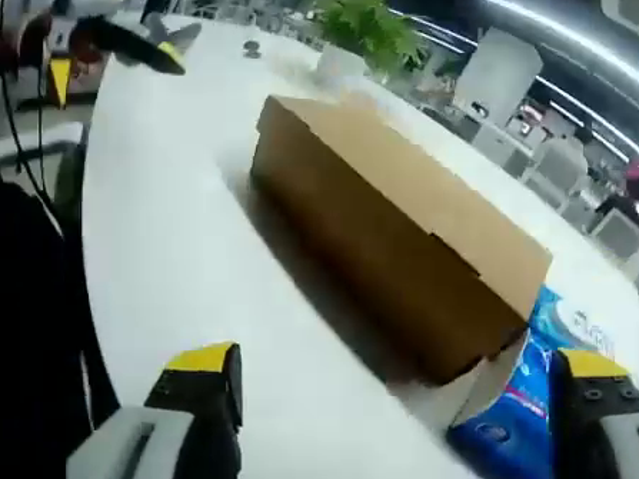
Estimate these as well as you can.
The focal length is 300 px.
Looking at this photo, what's the depth of the blue packet seen at x=535, y=396? (in centimeters) Answer: 13.2
Looking at this photo, what's the depth of the box seen at x=392, y=228? (in centimeters) Answer: 19.5
Looking at this photo, what's the depth of the spot at pixel x=409, y=289? (in centimeters) Answer: 19.5
Looking at this photo, what's the depth of the spot at pixel x=350, y=421? (in centimeters) Answer: 15.9
